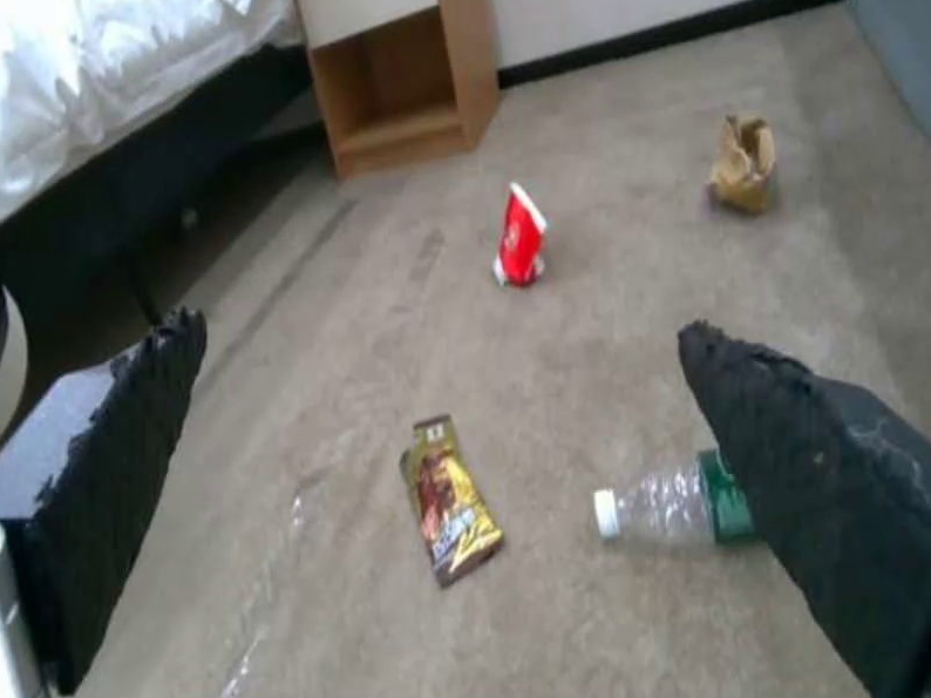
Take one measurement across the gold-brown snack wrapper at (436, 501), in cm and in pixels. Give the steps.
Physical size ≈ 6.9 cm
Endpoints: (415, 511), (474, 485)
Size in the image = √((474 − 415)² + (511 − 485)²) = 64 px
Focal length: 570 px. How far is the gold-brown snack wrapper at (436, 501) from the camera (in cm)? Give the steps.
Distance = focal length × physical size ÷ size in the image = 570 × 6.9 ÷ 64 = 61.5 cm
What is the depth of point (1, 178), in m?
0.829
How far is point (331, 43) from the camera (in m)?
1.575
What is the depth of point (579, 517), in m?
0.574
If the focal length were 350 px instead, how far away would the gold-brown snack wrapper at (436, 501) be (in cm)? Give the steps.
Distance = focal length × physical size ÷ size in the image = 350 × 6.9 ÷ 64 = 37.7 cm
